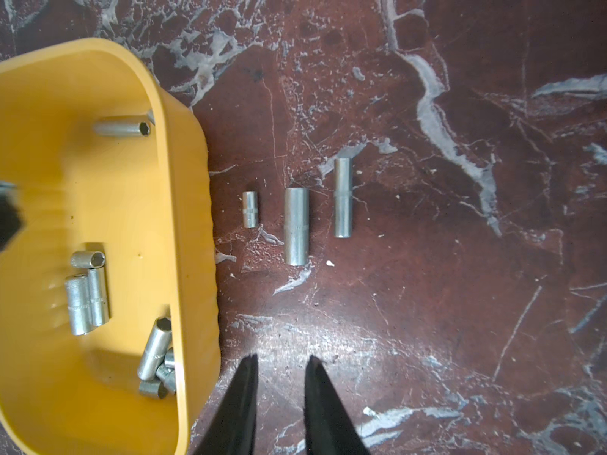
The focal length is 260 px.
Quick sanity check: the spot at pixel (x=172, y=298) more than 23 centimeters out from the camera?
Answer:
No.
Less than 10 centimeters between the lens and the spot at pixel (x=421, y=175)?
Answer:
No.
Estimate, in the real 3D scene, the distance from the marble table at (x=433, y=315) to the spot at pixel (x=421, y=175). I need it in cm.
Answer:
8.4
